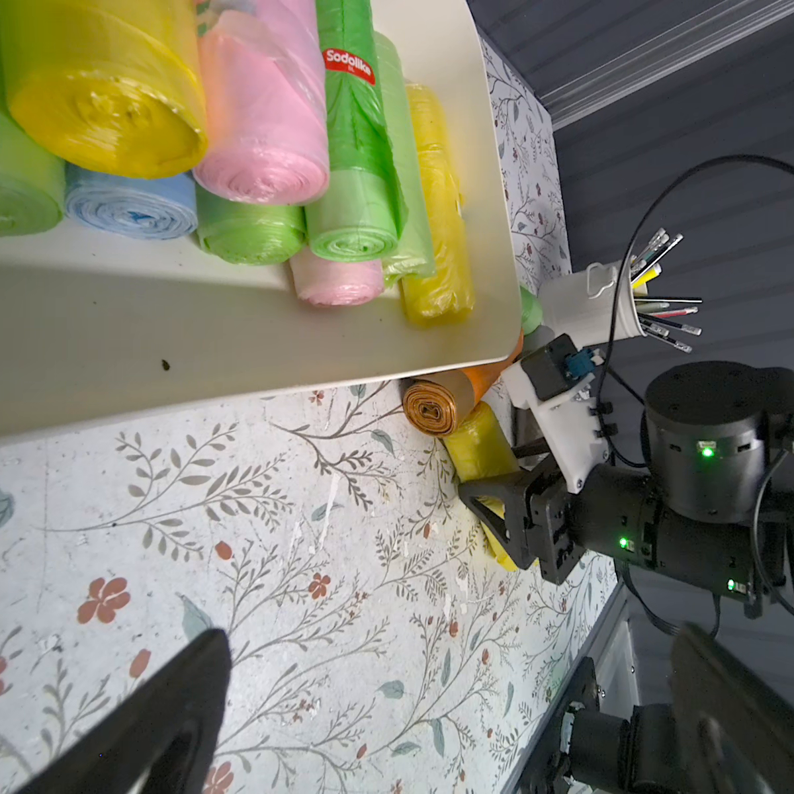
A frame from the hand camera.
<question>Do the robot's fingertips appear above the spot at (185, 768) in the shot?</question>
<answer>Yes.</answer>
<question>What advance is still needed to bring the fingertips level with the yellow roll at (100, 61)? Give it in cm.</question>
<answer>Approx. 7.9 cm.</answer>
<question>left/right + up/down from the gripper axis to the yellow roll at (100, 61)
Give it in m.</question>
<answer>It's 0.091 m left and 0.109 m up.</answer>
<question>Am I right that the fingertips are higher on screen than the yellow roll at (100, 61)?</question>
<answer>No.</answer>
